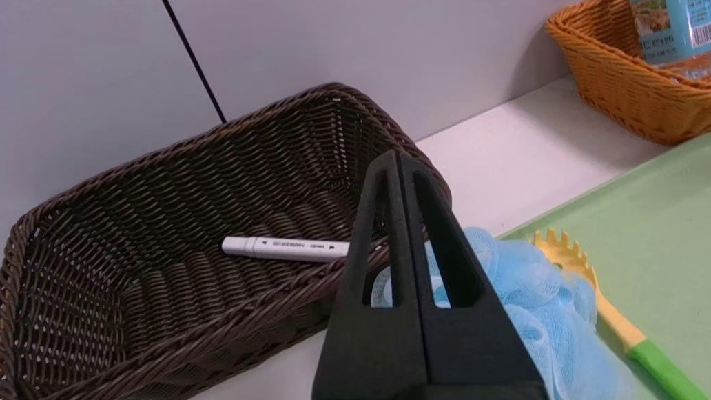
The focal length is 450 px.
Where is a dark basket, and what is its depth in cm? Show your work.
Position in the image: (126, 294)
Edge pixels: (142, 156), (247, 369)
Span in pixels = sqrt((247 - 142)**2 + (369 - 156)**2) = 237 px
Actual span ~ 19.1 cm
Depth = focal length * actual span / span in pixels = 450 * 19.1 / 237 = 36.3 cm
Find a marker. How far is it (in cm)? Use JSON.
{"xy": [285, 247], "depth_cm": 37.6}
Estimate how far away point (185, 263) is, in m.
0.41
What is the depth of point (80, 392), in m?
0.23
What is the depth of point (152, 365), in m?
0.24
